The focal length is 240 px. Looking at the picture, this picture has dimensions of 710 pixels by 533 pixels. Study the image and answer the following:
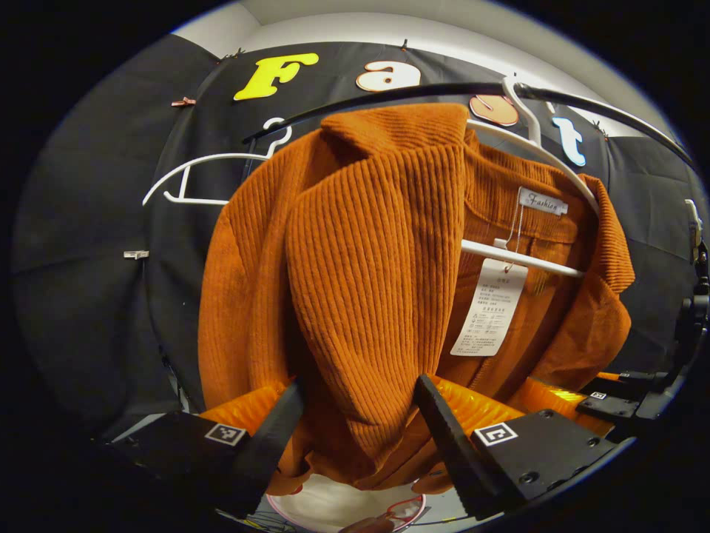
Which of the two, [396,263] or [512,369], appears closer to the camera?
[396,263]

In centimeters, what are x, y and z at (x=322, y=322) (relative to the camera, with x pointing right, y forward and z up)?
(-1.4, 9.7, -2.7)

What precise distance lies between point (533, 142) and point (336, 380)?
0.211 meters

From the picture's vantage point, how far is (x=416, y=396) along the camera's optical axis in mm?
113

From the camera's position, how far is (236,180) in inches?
26.68

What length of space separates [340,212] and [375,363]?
7.8 cm

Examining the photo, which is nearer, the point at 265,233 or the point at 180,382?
the point at 265,233

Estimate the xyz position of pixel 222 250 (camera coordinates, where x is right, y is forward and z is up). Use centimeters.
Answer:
(-7.9, 12.5, 1.1)

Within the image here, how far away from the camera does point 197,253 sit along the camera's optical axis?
28.55 inches

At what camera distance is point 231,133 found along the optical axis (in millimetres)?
643

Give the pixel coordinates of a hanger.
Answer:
(518, 256)

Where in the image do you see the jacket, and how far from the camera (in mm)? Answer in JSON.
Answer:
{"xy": [362, 296], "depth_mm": 97}

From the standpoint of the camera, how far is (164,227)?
2.272ft

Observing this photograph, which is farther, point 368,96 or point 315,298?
point 368,96

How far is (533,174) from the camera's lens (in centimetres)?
12.8

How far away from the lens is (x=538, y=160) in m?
0.530

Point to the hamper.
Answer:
(347, 507)

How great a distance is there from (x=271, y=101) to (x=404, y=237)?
0.901 meters

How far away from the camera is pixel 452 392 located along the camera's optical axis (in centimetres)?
10.0

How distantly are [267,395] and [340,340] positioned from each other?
2.20 inches
